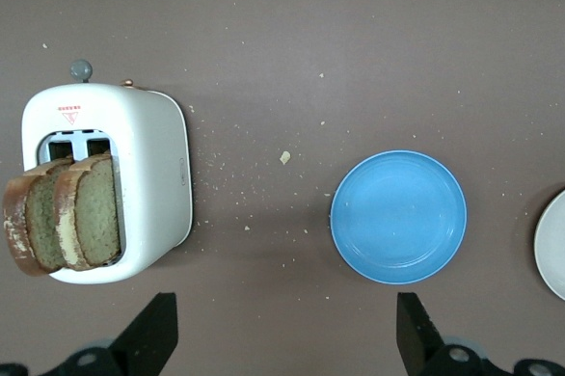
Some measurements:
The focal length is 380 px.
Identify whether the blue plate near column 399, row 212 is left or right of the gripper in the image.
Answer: right
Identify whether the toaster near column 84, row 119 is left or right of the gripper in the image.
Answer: left
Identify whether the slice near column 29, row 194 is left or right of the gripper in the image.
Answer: left
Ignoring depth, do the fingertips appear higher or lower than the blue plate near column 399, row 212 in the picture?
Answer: lower
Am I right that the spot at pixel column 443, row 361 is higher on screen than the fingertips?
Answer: no
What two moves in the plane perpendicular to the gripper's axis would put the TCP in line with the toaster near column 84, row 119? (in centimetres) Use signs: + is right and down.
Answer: [-23.1, -8.4]
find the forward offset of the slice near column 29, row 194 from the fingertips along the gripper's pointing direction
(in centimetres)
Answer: 17.3
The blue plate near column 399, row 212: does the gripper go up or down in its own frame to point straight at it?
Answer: down
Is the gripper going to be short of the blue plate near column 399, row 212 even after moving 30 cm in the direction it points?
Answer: yes
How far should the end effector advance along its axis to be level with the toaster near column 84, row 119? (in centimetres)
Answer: 23.7
